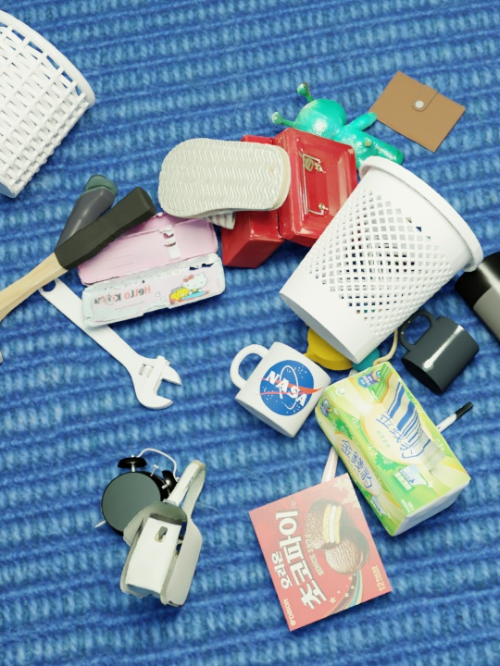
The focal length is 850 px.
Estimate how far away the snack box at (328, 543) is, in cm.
106.6
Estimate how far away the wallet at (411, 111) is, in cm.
126.6
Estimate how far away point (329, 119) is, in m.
1.196
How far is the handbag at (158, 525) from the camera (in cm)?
103.6
